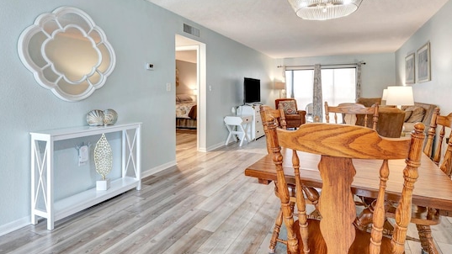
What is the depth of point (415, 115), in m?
4.42
